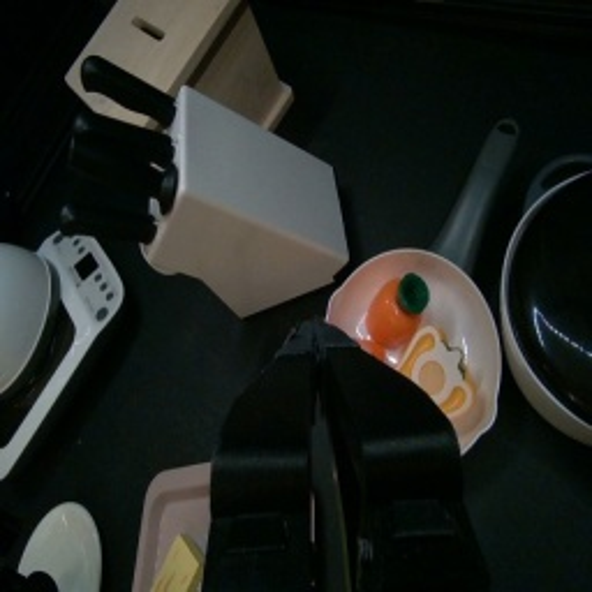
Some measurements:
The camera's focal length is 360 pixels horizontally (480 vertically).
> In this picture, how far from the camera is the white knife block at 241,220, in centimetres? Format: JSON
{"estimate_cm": 26.8}
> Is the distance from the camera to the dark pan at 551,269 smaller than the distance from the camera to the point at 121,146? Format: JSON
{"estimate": false}
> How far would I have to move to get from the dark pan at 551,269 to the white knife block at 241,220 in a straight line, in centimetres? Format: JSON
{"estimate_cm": 23.5}
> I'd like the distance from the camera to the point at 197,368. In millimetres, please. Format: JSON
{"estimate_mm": 408}
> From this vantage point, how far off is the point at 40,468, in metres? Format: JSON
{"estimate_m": 0.458}
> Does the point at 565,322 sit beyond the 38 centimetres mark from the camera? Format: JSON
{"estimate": false}
